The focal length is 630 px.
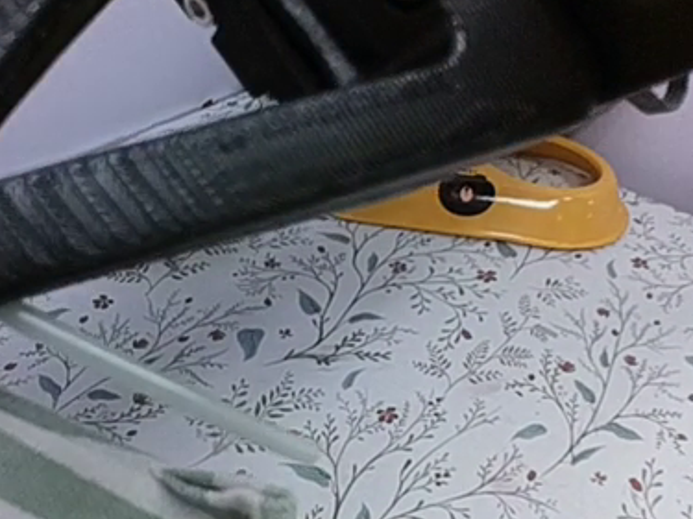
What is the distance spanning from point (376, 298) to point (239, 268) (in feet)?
0.380

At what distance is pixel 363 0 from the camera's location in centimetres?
6.5

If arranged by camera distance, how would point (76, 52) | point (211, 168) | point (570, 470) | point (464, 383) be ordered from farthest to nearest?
point (76, 52) > point (464, 383) > point (570, 470) > point (211, 168)

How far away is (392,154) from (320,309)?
0.422 m

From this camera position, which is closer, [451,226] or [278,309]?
[278,309]

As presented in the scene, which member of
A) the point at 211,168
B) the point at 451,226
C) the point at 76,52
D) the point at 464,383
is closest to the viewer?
the point at 211,168

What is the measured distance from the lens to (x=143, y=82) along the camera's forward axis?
739 millimetres

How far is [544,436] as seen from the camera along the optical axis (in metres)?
0.385

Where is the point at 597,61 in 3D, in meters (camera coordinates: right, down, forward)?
(0.029, -0.022, 0.065)

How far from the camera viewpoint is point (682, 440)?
1.253 ft

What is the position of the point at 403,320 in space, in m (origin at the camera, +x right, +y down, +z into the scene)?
(0.043, 0.046, 0.475)

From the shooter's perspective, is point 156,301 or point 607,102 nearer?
point 607,102

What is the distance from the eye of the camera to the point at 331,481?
0.351 meters

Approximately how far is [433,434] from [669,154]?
1.632 feet

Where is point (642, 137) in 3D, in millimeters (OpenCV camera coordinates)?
(353, -140, 685)

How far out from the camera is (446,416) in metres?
0.398

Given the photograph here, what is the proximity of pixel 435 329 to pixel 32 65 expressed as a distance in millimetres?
429

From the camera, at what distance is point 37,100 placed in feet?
2.041

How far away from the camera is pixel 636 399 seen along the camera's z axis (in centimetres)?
41.5

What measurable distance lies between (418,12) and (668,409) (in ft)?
1.422

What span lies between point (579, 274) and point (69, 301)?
0.431m

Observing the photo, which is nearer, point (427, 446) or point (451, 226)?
point (427, 446)

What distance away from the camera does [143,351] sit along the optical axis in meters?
0.427
